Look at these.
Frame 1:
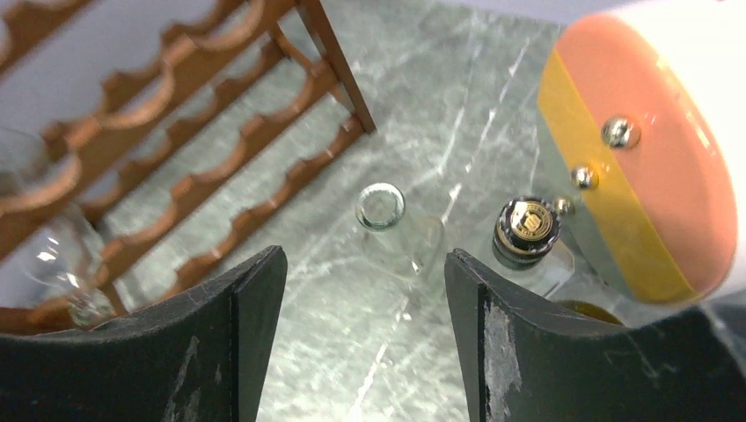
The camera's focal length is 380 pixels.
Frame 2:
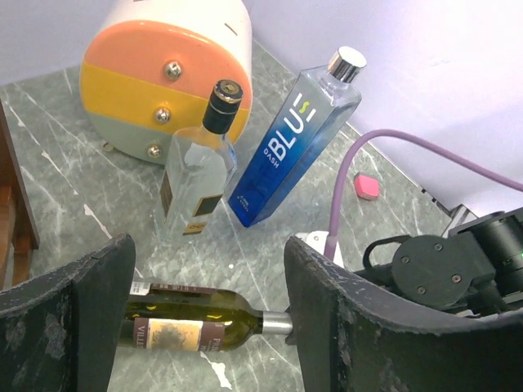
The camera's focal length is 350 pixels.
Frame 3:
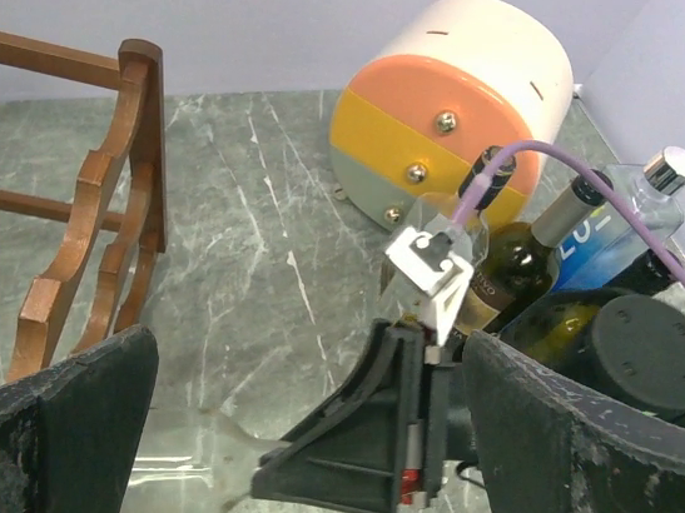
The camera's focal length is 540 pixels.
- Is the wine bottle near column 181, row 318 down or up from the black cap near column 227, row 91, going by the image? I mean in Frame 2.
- down
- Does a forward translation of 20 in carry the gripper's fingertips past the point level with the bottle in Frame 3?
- yes
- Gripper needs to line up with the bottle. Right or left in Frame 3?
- right
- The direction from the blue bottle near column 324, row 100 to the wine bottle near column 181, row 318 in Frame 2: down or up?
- down
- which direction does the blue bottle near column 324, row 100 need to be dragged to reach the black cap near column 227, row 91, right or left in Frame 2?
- left
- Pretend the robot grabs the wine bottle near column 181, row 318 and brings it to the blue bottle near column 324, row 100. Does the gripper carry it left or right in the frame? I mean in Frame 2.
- right
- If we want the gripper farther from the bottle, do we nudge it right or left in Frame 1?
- left
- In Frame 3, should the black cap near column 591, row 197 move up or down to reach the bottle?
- down
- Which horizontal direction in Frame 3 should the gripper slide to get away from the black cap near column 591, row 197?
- left
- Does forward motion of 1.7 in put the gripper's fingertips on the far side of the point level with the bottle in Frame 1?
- yes
